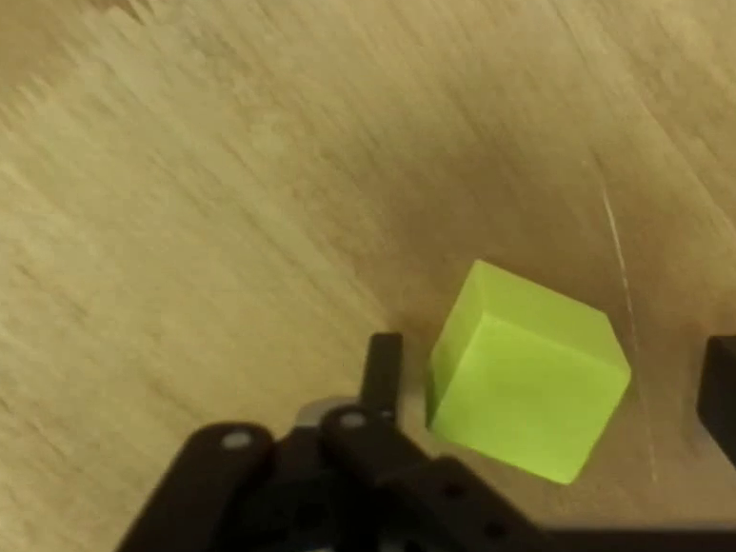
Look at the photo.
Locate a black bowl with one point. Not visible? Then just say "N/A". N/A
What distance is the spot at pixel x=76, y=384 from the camera at, in m? Reply in plain English. The depth of the spot at pixel x=76, y=384 is 0.170 m.
What distance is the yellow block from the camera at, in m? Reply in plain English. Not visible? Then just say "N/A". Seen from the camera, the yellow block lies at a depth of 0.137 m.
